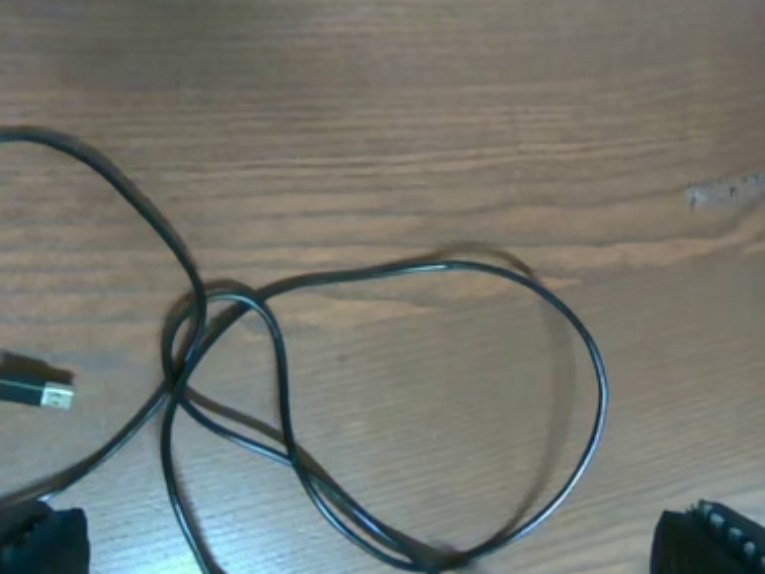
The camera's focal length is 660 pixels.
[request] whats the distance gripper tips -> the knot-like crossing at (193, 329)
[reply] 251 mm.
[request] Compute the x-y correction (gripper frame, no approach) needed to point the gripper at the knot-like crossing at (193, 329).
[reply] 91 mm left / 81 mm down.
